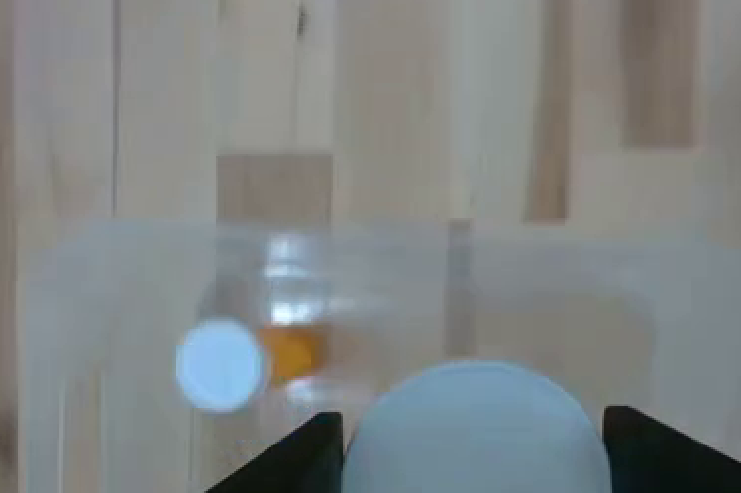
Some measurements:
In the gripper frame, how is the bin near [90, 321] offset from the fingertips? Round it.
Left: 0.14 metres, down: 0.03 metres, forward: 0.14 metres.

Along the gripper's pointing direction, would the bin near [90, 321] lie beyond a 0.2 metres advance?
No.

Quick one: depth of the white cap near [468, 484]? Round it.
0.10 metres.

